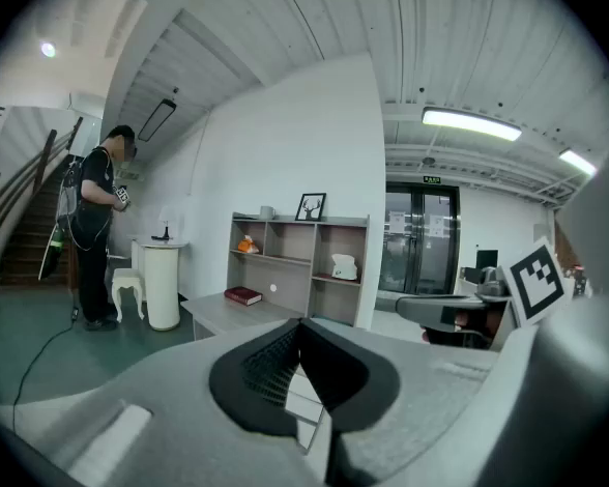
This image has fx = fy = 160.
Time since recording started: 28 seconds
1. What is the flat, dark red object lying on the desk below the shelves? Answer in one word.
Book
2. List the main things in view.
Person, backpack, stairs, stool, white stand, shelves, book, framed picture, glass doors, ceiling lights
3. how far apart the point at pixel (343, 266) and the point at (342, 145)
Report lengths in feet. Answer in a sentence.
The point at (342, 145) lies at a distance from the point at pixel (343, 266) of about 2.5 feet.
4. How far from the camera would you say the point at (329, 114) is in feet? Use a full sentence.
The distance from the camera to the point at (329, 114) comes out to 3.0 feet.
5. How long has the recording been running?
28 seconds
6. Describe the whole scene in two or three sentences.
This is a wide-angle indoor view of a white-walled room with a dark green floor and a ribbed white ceiling. A person in dark clothes wearing a backpack stands on the left near a staircase, and a desk with shelves holding small items is in the middle. Glass doors are on the right, and black gripper jaws fill the bottom of the view.
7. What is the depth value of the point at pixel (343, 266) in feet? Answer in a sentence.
From where the picture was taken, the point at pixel (343, 266) is about 2.6 feet away.
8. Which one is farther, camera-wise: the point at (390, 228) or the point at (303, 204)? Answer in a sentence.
From the camera's viewpoint, the farther of the point at (390, 228) and the point at (303, 204) is the point at (390, 228).
